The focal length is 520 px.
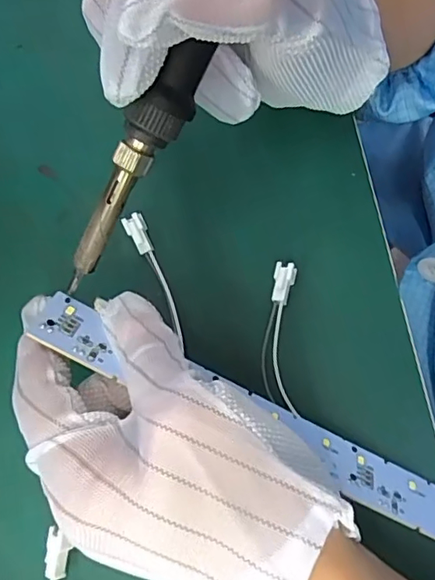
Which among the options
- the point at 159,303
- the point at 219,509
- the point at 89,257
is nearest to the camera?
the point at 219,509

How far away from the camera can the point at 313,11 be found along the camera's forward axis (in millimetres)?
157

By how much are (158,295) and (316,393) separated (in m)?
0.086

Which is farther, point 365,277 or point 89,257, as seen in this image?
point 365,277

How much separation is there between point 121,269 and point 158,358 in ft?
0.244

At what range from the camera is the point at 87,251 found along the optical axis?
19.2 cm

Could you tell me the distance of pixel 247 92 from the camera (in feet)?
0.625

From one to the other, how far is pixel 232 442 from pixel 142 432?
0.029 metres

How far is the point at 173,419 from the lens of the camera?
0.503ft

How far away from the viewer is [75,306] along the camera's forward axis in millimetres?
204

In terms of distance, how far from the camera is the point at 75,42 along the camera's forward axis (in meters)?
0.276

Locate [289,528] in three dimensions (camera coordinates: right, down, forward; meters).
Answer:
(0.020, 0.064, 0.142)

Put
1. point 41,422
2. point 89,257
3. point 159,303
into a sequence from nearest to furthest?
1. point 41,422
2. point 89,257
3. point 159,303

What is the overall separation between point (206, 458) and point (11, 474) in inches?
4.95

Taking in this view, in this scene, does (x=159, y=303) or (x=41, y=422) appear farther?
(x=159, y=303)

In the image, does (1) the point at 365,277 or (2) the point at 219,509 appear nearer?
(2) the point at 219,509

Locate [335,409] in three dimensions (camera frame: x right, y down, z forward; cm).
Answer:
(5.4, 5.4, 23.4)

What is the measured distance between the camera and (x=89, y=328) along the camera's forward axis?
20.1cm

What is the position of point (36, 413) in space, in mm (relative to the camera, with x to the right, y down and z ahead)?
(-58, 40, 175)

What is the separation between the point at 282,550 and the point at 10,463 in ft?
0.471

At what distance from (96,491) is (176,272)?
11.4 cm

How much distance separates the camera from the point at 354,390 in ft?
0.790

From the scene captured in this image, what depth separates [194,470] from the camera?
0.486 feet
